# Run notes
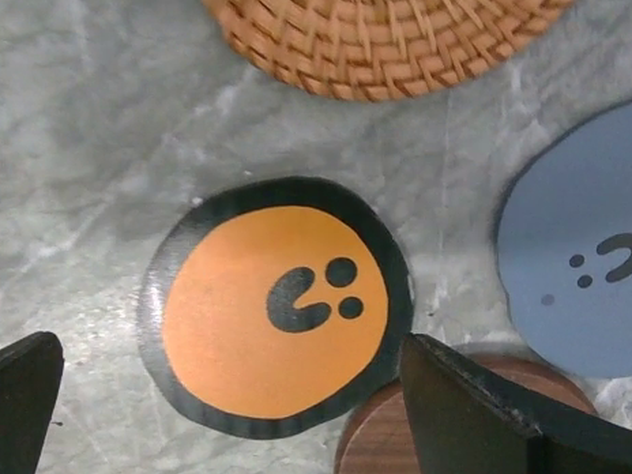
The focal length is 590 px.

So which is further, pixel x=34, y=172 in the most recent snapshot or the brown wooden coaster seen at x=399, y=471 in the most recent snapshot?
the brown wooden coaster seen at x=399, y=471 in the most recent snapshot
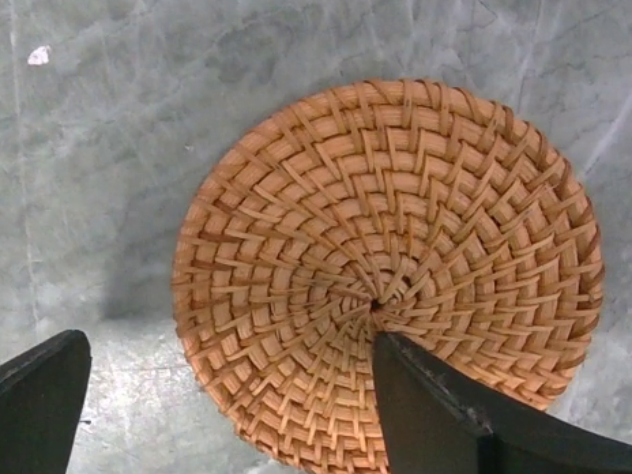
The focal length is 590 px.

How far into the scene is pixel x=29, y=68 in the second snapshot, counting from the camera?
13.8cm
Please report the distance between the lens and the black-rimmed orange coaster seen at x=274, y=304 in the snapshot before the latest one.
18.0cm
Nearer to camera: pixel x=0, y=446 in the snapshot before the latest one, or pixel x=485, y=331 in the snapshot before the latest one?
pixel x=0, y=446 in the snapshot before the latest one
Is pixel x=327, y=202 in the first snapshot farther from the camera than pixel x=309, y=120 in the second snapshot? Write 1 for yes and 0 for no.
1
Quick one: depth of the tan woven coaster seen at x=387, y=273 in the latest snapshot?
15.0cm
